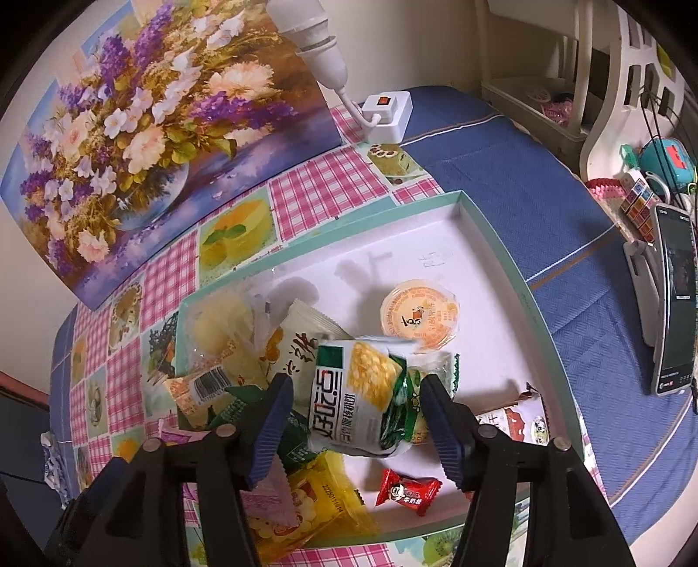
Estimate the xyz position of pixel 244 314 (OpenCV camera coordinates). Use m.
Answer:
(-0.091, 0.006, 0.213)

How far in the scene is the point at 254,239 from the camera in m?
0.287

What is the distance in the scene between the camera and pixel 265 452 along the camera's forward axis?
0.251 feet

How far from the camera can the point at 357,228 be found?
8.89 inches

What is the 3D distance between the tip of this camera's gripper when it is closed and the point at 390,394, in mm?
21

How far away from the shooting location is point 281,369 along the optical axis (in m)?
0.190

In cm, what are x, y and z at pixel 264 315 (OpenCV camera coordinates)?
(-7.6, 0.7, 21.9)

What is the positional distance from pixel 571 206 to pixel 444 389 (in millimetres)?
263

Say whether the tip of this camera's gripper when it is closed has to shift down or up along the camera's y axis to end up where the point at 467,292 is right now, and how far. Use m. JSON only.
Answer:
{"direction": "up", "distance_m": 0.048}

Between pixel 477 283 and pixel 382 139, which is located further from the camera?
pixel 382 139

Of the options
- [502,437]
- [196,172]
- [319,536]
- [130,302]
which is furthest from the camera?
[130,302]

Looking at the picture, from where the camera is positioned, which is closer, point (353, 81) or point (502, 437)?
point (502, 437)

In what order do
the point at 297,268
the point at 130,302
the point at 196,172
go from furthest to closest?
1. the point at 130,302
2. the point at 196,172
3. the point at 297,268

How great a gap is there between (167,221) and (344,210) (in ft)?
0.930

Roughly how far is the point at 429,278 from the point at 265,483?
187 mm

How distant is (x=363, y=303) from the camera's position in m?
0.219

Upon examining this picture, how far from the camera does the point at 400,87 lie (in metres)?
0.356

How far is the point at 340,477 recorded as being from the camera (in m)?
0.157

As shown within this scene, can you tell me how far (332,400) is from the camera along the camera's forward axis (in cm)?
14.6

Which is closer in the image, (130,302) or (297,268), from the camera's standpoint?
(297,268)

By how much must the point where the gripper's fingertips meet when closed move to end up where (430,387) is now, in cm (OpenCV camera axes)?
(3.0, -0.4, -2.7)

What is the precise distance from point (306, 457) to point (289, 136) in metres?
0.357

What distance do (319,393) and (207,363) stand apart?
0.364 feet

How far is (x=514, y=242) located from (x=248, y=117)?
0.339m

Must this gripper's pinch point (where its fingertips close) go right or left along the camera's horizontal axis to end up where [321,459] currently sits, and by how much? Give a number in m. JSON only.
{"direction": "left", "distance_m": 0.022}

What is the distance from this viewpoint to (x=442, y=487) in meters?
0.148

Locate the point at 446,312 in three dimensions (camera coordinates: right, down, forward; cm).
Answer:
(5.7, 0.3, 15.8)
